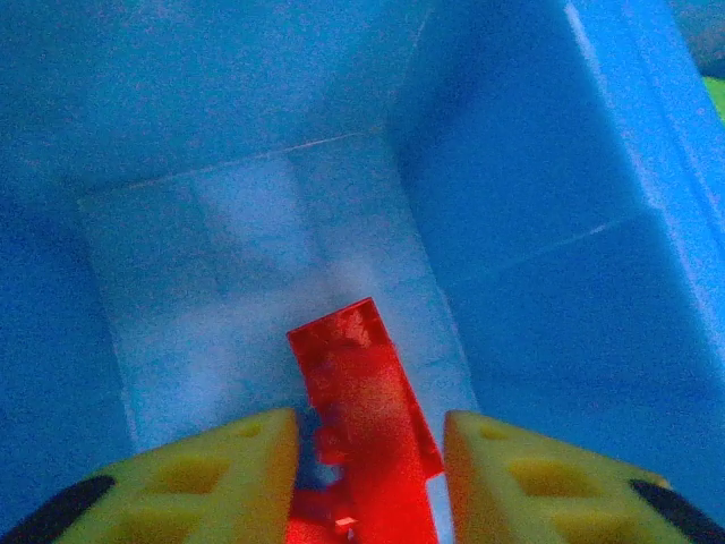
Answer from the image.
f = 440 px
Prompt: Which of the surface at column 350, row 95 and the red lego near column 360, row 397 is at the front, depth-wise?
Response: The red lego near column 360, row 397 is nearer.

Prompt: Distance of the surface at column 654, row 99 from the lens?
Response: Approximately 3.2 inches.

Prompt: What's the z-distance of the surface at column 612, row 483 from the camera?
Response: 2.4 inches or so.

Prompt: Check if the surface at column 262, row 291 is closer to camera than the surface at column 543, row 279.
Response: No.

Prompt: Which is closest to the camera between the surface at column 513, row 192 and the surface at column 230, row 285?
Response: That's the surface at column 513, row 192.

